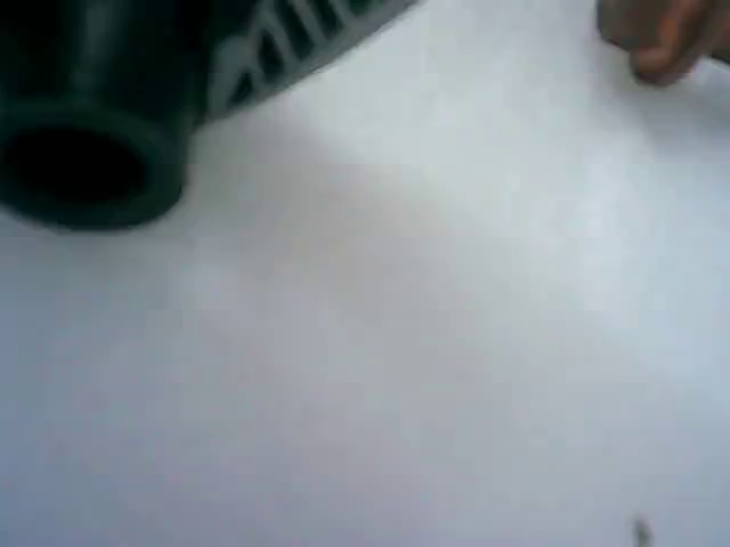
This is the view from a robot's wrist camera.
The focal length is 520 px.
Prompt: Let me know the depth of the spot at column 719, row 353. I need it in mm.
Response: 33 mm.

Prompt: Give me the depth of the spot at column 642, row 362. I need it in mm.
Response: Approximately 31 mm.

